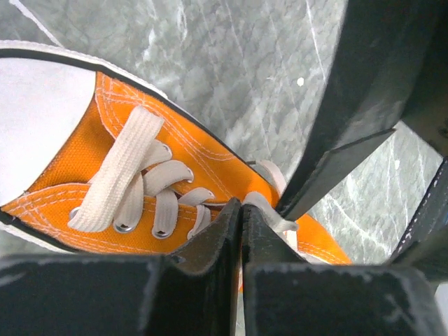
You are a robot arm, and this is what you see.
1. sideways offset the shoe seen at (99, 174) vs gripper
5.2 centimeters to the left
